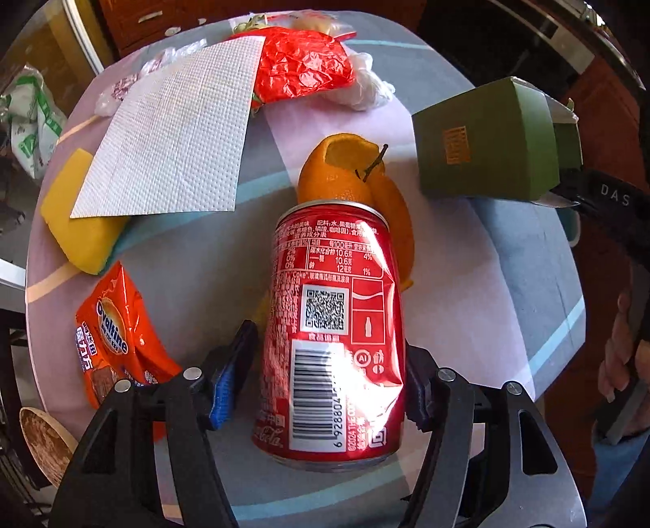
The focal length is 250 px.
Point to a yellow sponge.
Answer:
[77, 223]

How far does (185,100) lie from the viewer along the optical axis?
0.119 meters

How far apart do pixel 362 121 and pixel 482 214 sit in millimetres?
126

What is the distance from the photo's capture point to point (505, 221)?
0.560 feet

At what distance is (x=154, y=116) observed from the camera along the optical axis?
0.397 ft

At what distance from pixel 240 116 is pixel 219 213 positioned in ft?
0.210

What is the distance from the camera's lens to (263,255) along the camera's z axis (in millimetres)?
147

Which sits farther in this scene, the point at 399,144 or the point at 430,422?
the point at 399,144

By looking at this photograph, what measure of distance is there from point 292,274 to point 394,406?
58 millimetres

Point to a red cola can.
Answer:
(333, 325)

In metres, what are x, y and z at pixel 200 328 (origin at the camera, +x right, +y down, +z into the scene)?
(-0.069, 0.038, 0.131)

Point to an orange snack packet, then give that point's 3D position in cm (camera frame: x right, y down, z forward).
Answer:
(114, 333), at (-10.8, 3.7, 9.6)

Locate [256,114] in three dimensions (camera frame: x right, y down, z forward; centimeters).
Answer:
(-5.2, -12.5, 17.8)

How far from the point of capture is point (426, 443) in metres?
0.121

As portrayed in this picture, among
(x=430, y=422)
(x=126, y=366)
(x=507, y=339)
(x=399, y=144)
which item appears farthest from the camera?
(x=399, y=144)

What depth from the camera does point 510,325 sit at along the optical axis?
14.7 cm

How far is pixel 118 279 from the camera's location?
3.84 inches

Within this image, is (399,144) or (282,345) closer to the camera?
(282,345)

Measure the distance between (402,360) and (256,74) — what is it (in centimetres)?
17.1

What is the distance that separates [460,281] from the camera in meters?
0.152

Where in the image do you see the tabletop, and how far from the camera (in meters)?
(467, 284), 0.152 meters
